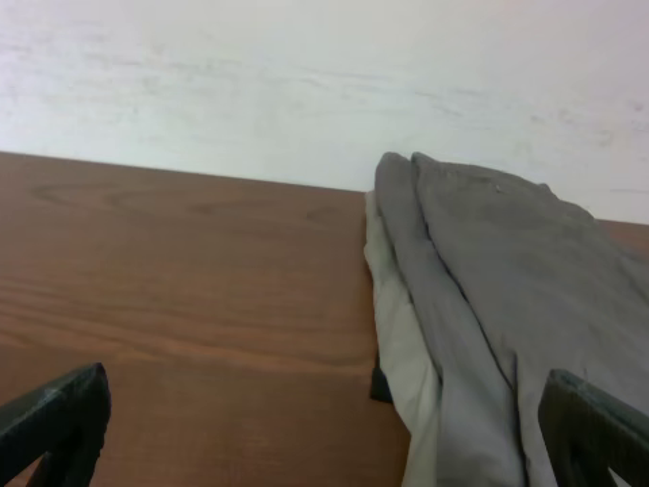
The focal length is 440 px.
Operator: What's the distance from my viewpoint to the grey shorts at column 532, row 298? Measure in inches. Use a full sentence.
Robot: Relative to the camera, the grey shorts at column 532, row 298 sits at a depth of 13.0 inches.
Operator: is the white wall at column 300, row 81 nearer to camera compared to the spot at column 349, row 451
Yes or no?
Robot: no
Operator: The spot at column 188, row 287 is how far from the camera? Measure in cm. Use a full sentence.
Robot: Relative to the camera, the spot at column 188, row 287 sits at a depth of 39.2 centimeters.
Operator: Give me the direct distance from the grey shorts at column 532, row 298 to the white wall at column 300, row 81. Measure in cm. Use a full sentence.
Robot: Measured in 3D, the distance from the grey shorts at column 532, row 298 to the white wall at column 300, row 81 is 38.4 centimeters.
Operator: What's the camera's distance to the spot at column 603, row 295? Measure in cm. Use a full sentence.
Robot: The range from the camera to the spot at column 603, row 295 is 35.4 centimeters.
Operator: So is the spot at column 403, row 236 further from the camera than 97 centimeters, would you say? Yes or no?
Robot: no
